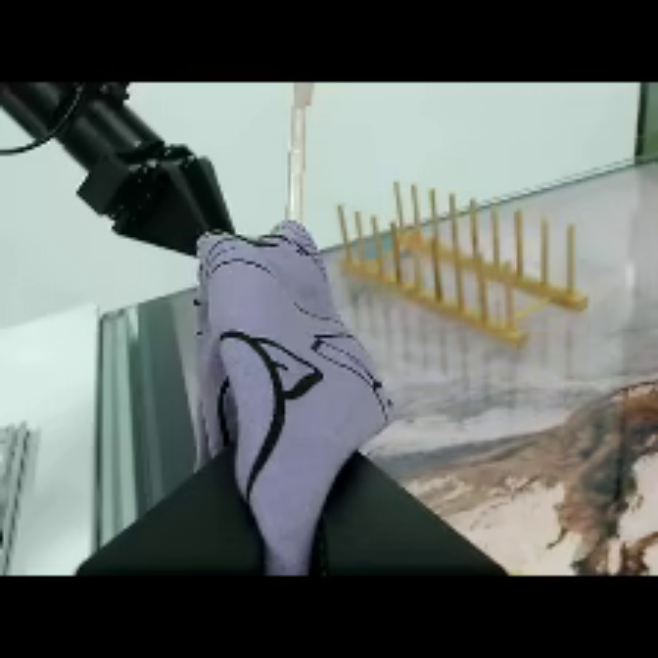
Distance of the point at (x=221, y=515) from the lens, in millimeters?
It's 112mm away.

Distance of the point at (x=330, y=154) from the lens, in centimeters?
The depth is 108cm.

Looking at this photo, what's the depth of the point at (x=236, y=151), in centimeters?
About 104cm.

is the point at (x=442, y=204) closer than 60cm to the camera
no

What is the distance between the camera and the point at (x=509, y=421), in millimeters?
691mm or so.

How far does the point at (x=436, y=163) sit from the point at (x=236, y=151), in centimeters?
That's roughly 35cm.

